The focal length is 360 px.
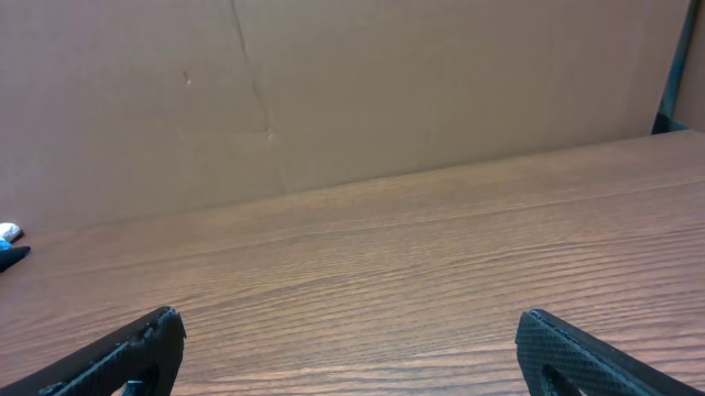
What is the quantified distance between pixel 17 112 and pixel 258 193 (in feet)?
1.318

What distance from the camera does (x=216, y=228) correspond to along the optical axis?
0.576m

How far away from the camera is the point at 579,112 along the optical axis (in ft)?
1.959

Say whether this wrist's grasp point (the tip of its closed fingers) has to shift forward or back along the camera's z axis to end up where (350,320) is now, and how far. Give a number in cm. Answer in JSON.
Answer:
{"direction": "forward", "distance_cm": 25.2}

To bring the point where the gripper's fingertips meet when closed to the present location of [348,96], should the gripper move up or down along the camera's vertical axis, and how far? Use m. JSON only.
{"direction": "up", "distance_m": 0.195}

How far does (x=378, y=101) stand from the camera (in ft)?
1.888

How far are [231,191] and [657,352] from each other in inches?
23.58

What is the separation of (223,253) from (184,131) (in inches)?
9.02

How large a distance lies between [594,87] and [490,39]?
200 millimetres

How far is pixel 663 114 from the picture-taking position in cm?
60.7

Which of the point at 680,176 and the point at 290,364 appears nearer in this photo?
the point at 290,364

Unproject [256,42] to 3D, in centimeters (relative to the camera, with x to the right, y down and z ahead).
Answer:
(-13.8, -22.8, 52.7)

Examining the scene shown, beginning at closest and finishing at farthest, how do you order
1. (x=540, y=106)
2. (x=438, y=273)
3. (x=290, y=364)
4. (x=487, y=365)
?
1. (x=487, y=365)
2. (x=290, y=364)
3. (x=438, y=273)
4. (x=540, y=106)

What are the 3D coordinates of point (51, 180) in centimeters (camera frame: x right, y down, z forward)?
(-53.4, -2.8, 63.3)

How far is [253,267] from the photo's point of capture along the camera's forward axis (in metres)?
0.456

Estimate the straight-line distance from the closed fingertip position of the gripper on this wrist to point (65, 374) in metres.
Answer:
0.059

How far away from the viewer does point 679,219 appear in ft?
1.293

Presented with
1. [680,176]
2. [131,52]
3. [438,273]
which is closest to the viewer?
[438,273]

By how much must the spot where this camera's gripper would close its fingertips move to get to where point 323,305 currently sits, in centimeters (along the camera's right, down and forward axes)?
(-2.7, 7.9, 27.8)

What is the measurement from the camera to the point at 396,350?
1.004 feet

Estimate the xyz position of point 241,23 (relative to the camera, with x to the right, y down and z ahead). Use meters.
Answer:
(-0.155, -0.250, 0.514)

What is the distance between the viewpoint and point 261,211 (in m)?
0.601

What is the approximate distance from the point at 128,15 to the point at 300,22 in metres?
0.246

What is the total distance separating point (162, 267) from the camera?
496 millimetres

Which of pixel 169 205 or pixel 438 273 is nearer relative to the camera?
pixel 438 273

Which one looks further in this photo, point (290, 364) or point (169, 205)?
point (169, 205)

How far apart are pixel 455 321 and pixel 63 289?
51.9 centimetres
